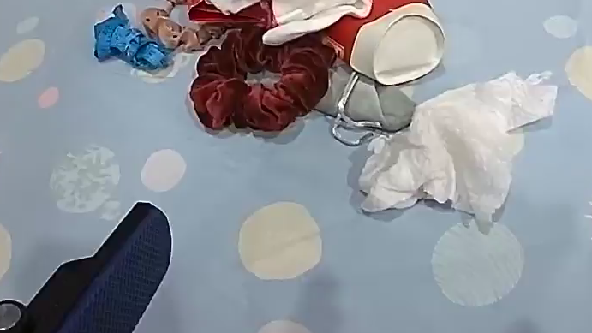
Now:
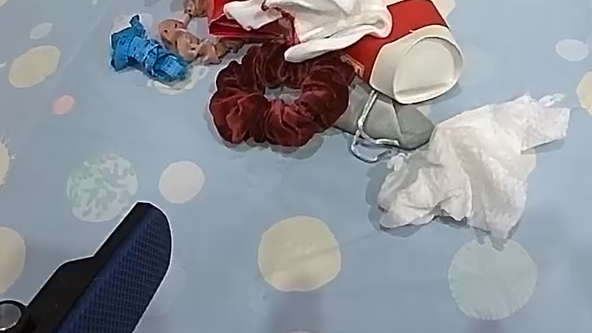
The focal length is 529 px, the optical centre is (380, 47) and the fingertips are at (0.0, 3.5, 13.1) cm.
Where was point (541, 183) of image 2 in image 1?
[528, 164]
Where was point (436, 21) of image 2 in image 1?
[417, 0]
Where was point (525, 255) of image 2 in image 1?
[512, 238]
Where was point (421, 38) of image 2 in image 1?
[400, 17]
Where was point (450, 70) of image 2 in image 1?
[432, 49]
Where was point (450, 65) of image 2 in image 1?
[432, 44]
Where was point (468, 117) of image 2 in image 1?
[450, 97]
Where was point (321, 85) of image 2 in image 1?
[300, 67]
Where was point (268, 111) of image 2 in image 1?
[247, 96]
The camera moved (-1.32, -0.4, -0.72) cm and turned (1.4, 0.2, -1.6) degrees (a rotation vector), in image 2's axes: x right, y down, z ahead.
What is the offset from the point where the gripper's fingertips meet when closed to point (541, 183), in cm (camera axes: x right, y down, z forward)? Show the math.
Match in image 1: (528, 164)
Lens distortion: too large to triangulate
Estimated depth ≈ 29.2 cm
Right of the camera ≈ 9.4 cm
Down from the camera ≈ 7.9 cm
Offset = (right, down, depth) - fingertips = (9.4, 7.9, 29.2) - (0.0, 3.5, 13.1) = (9.4, 4.4, 16.1) cm
Between the fingers? no
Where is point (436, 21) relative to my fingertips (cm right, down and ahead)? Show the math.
Match in image 1: (417, 0)
Lens distortion: small
Without the rotation = (417, 0) rotated by (-1.4, -0.2, 1.6) degrees = (416, 14)
Parallax in x = 416 - 436 = -20 px
Pixels from centre = 416 - 380 = 36 px
Depth = (focal length × move right - pixels from centre × move ahead) / parallax = (529 × (-1.32) - 36 × (-0.72)) / (-20) = (-698.28 - (-25.92)) / (-20) = -672.36 / (-20) = 33.6 cm
Right of the camera = (x - centre x) × depth / focal length = (436 - 380) × 33.6 / 529 = 3.6 cm
Down from the camera = (y - centre y) × depth / focal length = (21 - 47) × 33.6 / 529 = -1.7 cm
Offset = (right, down, depth) - fingertips = (3.6, -1.7, 33.6) - (0.0, 3.5, 13.1) = (3.6, -5.2, 20.5) cm
Between the fingers? no
